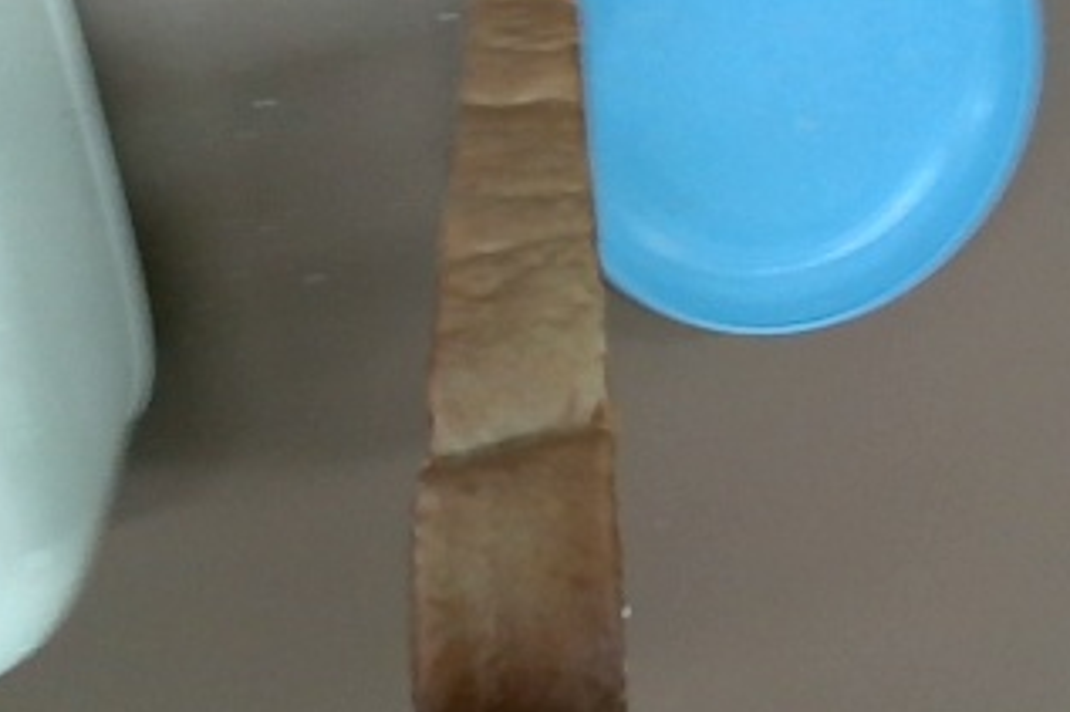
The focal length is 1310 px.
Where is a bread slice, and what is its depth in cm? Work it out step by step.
Position in the image: (518, 642)
Edges: (431, 420), (609, 414)
Span in pixels = sqrt((609 - 431)**2 + (420 - 414)**2) = 178 px
Physical span ~ 1.8 cm
Depth = focal length * physical span / span in pixels = 1310 * 1.8 / 178 = 13.2 cm
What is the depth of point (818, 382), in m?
0.561
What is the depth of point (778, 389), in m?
0.558
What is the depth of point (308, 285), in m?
0.493
